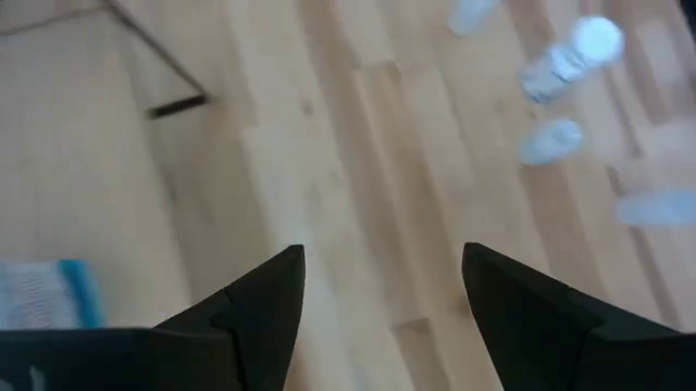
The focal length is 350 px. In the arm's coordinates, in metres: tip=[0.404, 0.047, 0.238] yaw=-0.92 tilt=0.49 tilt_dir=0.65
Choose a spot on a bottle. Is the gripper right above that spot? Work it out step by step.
Bottle: at (593, 48)
Where the gripper would land: (363, 254)
Error right in the picture ≈ 0.190 m
Error up in the picture ≈ 0.168 m
Picture right, in the arm's axes = (cos(yaw), sin(yaw)) = (cos(-0.92), sin(-0.92)) = (0.606, -0.796)
Picture up, in the arm's axes = (-sin(yaw), cos(yaw)) = (0.796, 0.606)
Move = error right × picture right + error up × picture up = 0.190 × (0.606, -0.796) + 0.168 × (0.796, 0.606) = (0.249, -0.049) m
New position = tip + move = (0.404, 0.047) + (0.249, -0.049) = (0.653, -0.002) m
Length of the move = √(0.249² + (-0.049)²) = 0.254 m
Lined up (within 0.02 m)? 0.254 ≥ 0.02, so no
